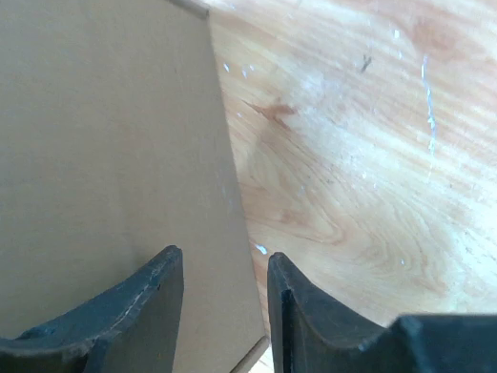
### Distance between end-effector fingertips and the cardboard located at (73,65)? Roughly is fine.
8 centimetres

